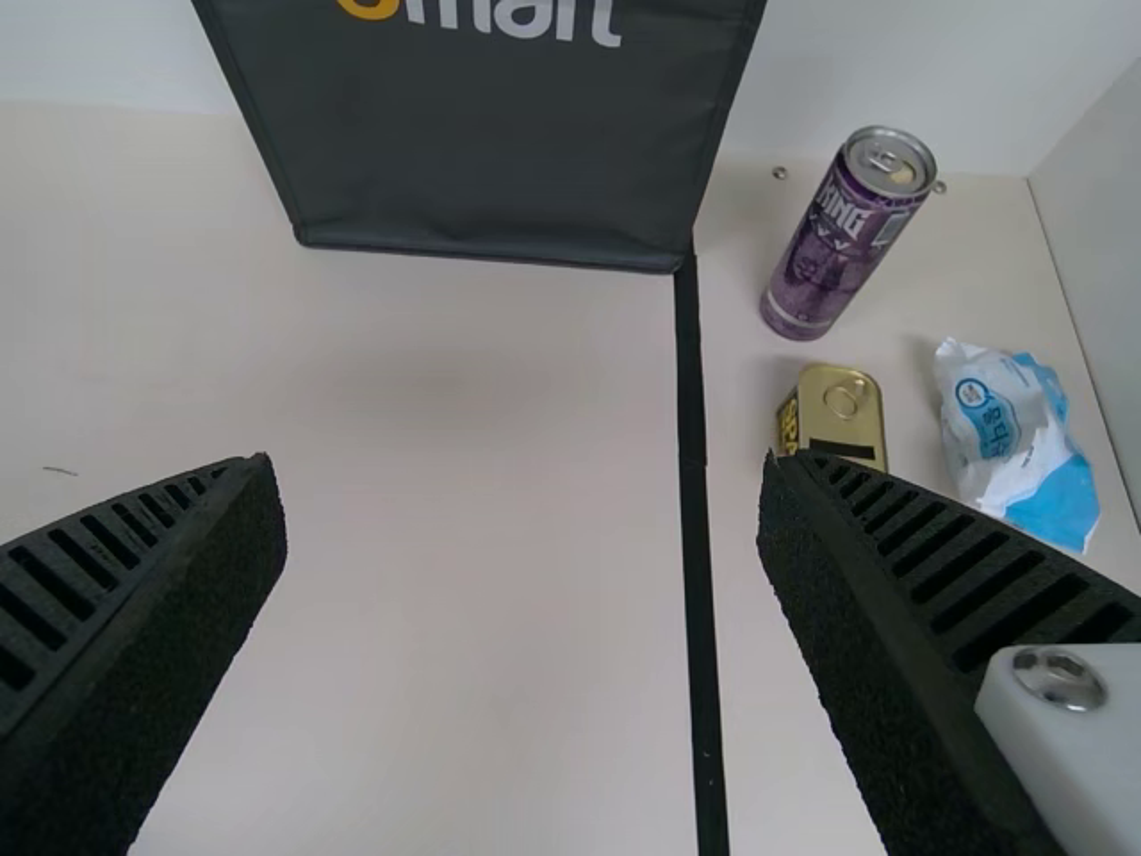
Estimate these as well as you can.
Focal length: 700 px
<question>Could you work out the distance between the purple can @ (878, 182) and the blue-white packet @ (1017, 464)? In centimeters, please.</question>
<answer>The distance is about 18.9 cm.</answer>
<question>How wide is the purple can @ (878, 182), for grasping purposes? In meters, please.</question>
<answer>Just about 0.054 m.</answer>
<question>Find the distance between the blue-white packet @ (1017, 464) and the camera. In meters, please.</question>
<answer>Depth: 0.419 m.</answer>
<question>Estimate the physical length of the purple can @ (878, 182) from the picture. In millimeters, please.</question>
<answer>Maybe 153 mm.</answer>
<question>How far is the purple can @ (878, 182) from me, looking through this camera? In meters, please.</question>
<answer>0.392 m, roughly.</answer>
